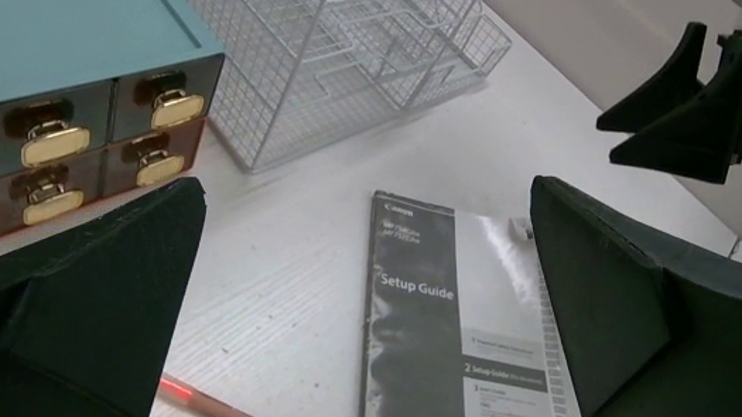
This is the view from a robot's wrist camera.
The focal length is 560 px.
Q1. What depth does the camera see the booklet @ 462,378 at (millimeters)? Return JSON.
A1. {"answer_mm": 459}

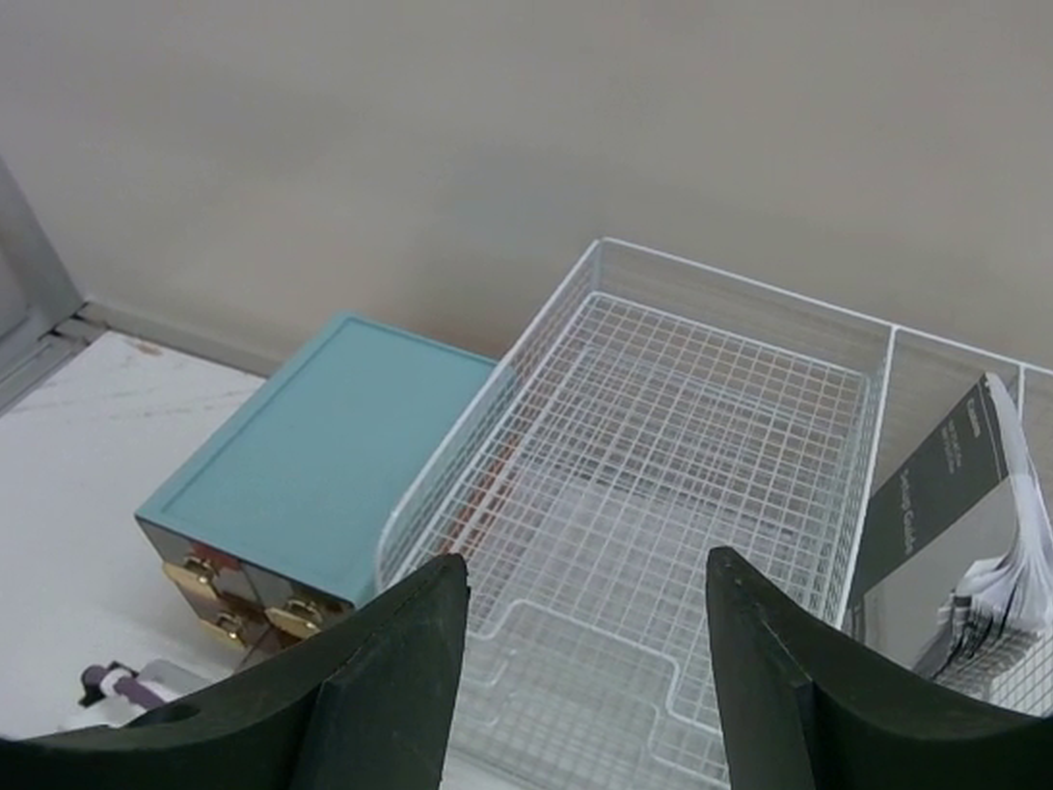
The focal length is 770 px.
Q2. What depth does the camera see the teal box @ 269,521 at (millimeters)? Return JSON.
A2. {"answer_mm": 485}

